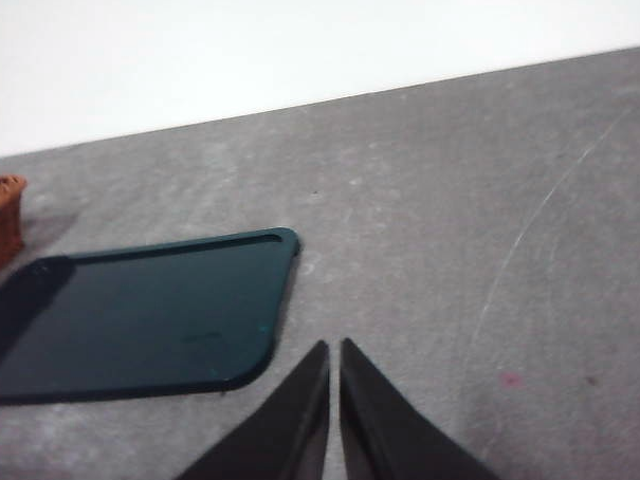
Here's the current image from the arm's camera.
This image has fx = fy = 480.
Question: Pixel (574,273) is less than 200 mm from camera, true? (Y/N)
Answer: N

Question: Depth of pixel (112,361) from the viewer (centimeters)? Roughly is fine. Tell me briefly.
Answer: From the viewpoint of this photo, pixel (112,361) is 32 cm away.

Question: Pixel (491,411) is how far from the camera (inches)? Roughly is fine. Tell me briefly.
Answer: From the lens, pixel (491,411) is about 9 in away.

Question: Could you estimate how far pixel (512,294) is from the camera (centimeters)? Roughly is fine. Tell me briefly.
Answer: The z-distance from the camera to pixel (512,294) is 29 cm.

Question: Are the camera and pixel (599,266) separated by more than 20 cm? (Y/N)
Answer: Y

